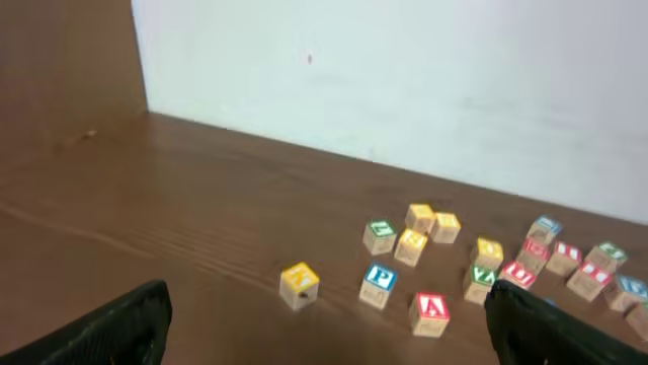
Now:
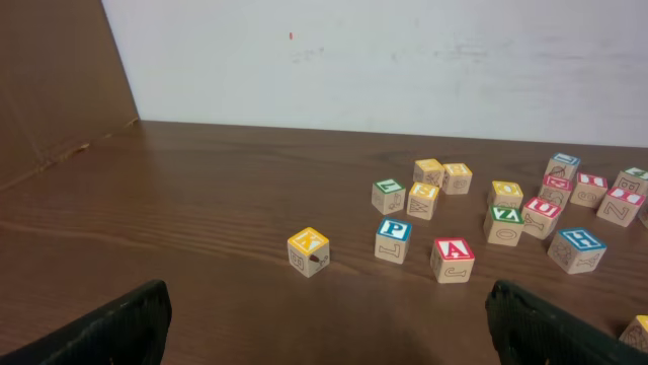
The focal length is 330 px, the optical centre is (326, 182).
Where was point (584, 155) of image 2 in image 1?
[567, 220]
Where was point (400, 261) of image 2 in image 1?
[381, 306]
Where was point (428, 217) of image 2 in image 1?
[413, 264]
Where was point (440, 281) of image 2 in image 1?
[415, 333]
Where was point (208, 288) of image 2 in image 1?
[200, 308]
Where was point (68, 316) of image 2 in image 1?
[66, 319]
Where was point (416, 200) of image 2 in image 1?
[405, 247]
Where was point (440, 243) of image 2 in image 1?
[421, 298]
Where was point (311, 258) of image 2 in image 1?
[300, 294]
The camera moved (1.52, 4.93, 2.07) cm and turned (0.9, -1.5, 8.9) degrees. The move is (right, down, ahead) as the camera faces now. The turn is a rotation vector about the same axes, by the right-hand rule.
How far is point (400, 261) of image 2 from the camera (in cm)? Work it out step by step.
Match in image 1: (381, 306)
Lens distortion: small
Corrected for the turn = (381, 306) rotated by (-0.9, 1.5, -8.9) degrees = (409, 302)
Parallax in y = 302 - 261 = 41 px
Pixels from centre = 302 - 182 = 120 px
Depth = (focal length * move down - pixels from centre * move ahead) / parallax = (330 * 4.93 - 120 * 2.07) / 41 = (1626.9 - 248.4) / 41 = 1378.5 / 41 = 33.6 cm
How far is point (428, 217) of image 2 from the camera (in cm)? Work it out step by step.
Match in image 1: (413, 264)
Lens distortion: small
Corrected for the turn = (413, 264) rotated by (-0.9, 1.5, -8.9) degrees = (435, 255)
Parallax in y = 255 - 217 = 38 px
Pixels from centre = 255 - 182 = 73 px
Depth = (focal length * move down - pixels from centre * move ahead) / parallax = (330 * 4.93 - 73 * 2.07) / 38 = (1626.9 - 151.11) / 38 = 1475.79 / 38 = 38.8 cm
